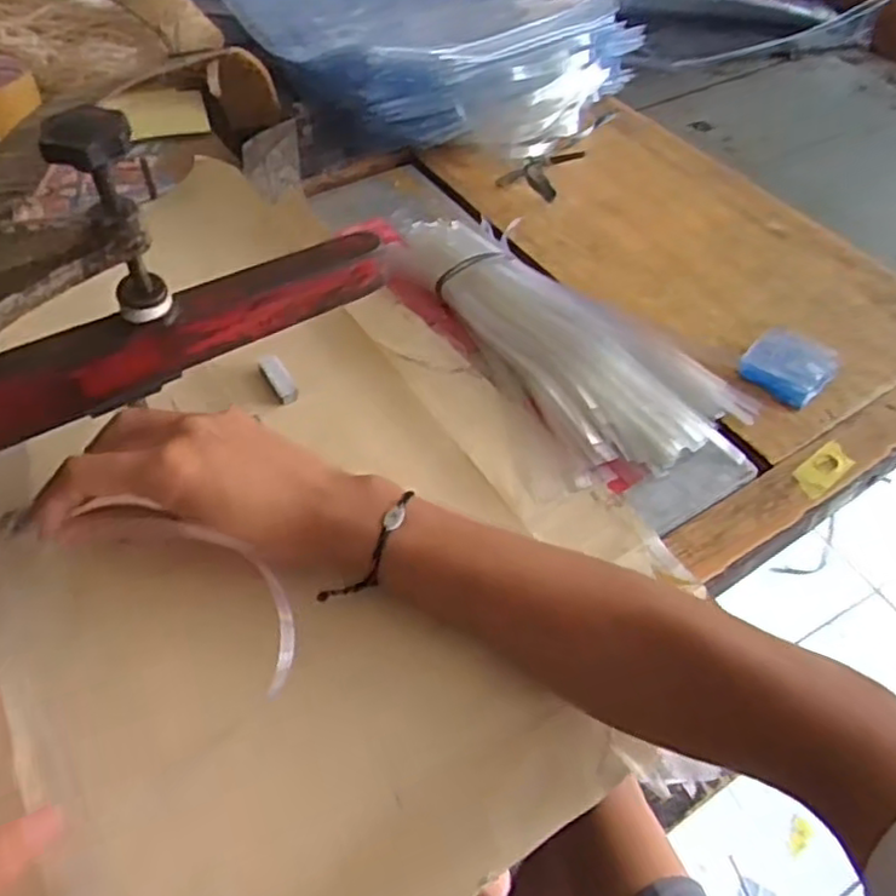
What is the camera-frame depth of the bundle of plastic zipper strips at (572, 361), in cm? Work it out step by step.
Edges: (392, 246), (697, 450)
Real span parallel to the image plane: about 24.1 cm
Apparent span = sqrt((697 - 392)^2 + (450 - 246)^2) = 367 px
Focal length: about 790 px
Depth = focal length * real span / apparent span = 790 * 24.1 / 367 = 51.9 cm
